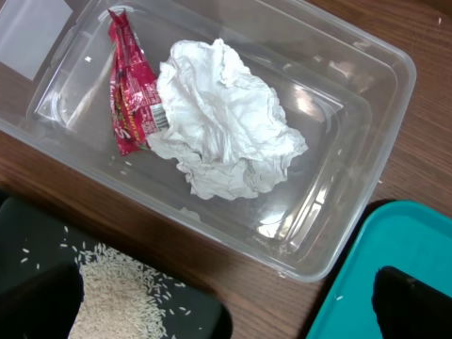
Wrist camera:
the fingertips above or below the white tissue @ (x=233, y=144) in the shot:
below
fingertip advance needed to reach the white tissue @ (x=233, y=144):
0.20 m
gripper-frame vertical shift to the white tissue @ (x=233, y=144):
down: 0.03 m
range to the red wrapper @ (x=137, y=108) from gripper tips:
0.24 m
